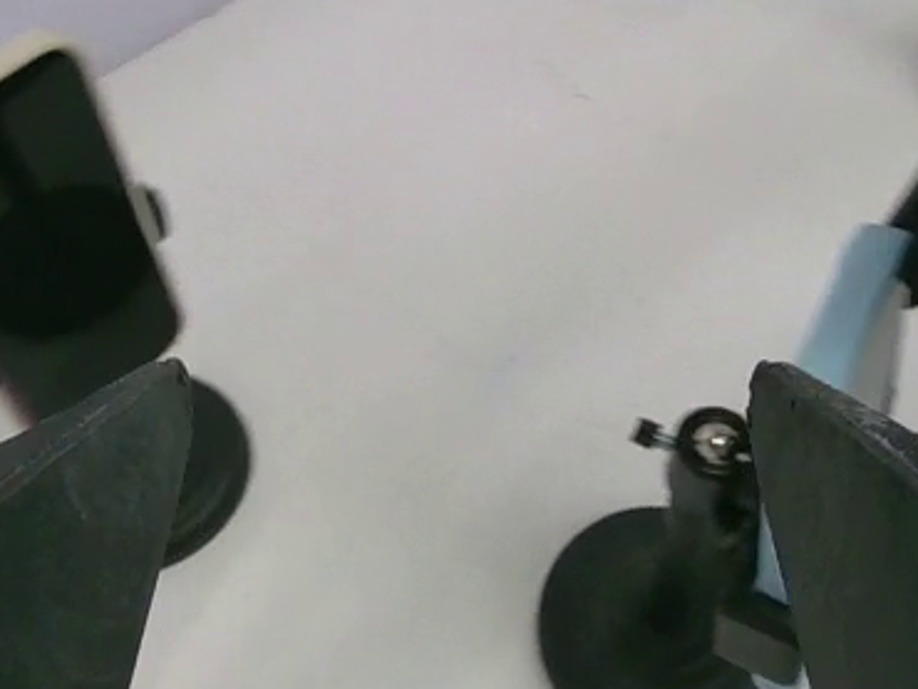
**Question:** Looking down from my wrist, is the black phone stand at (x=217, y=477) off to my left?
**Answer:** Yes.

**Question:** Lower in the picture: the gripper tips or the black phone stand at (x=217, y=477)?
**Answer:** In the picture, the black phone stand at (x=217, y=477) appears lower than the gripper tips.

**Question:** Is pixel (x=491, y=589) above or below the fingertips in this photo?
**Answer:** In the photo, pixel (x=491, y=589) is below the fingertips.

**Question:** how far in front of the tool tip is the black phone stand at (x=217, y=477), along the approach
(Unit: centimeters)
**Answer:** 14.6 cm from the fingertips.

